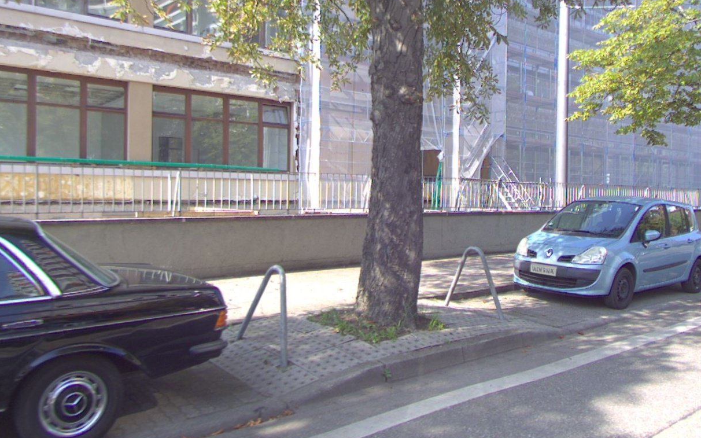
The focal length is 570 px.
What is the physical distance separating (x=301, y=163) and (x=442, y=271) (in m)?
10.9

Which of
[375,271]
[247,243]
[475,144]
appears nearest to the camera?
[375,271]

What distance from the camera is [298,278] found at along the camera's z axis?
9.34m

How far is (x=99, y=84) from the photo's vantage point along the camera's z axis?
1728 cm

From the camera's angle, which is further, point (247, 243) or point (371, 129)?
point (371, 129)

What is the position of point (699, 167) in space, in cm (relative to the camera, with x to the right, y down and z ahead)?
(2358, -335, 3865)

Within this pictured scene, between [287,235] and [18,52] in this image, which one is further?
[18,52]

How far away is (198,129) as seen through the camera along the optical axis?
83.4ft

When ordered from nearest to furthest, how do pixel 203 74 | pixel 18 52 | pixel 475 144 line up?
pixel 18 52
pixel 203 74
pixel 475 144

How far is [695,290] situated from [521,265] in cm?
341

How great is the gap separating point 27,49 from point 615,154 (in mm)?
28714

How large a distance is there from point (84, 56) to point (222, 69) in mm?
4322

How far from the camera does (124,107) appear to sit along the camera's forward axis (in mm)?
17293

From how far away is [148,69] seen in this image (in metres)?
17.5

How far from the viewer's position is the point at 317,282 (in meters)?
8.99

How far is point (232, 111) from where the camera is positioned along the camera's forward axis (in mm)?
22320

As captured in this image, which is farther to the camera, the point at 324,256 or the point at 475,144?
the point at 475,144

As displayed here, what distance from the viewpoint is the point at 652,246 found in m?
8.61

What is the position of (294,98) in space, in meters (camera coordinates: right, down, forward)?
(-2.03, -4.21, 20.76)

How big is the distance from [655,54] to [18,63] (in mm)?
15804

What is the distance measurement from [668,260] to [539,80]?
19.9 m

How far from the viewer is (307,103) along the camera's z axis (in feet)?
70.0

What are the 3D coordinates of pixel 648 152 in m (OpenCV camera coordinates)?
(17.90, -3.85, 34.34)
